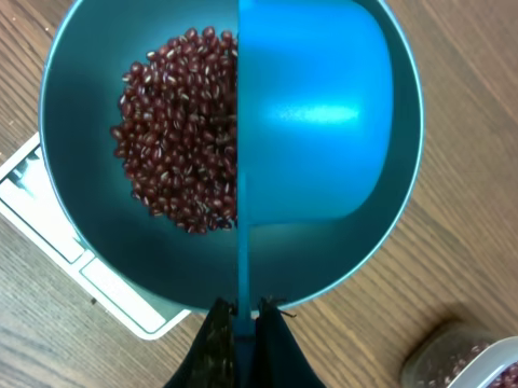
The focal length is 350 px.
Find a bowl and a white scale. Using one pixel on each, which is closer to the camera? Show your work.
Bowl: at (175, 263), depth ≈ 18.3 cm
White scale: at (18, 192), depth ≈ 21.8 cm
Comparison: 18.3 < 21.8
Closer to the camera: bowl
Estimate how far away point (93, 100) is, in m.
0.171
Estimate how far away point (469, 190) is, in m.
0.288
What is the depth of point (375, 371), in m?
0.296
